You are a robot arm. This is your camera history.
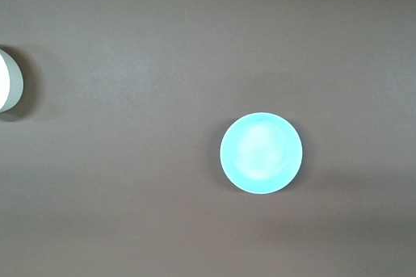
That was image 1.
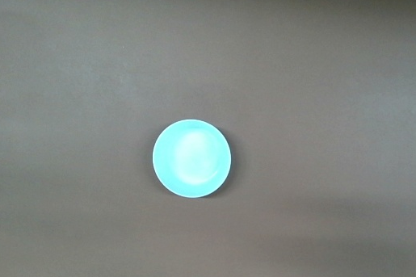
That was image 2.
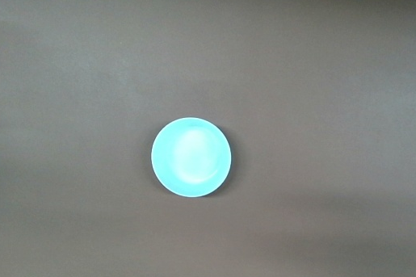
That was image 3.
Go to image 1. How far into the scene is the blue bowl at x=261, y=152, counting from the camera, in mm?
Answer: It's roughly 494 mm from the lens.
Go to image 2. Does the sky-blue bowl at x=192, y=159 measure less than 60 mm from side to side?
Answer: No
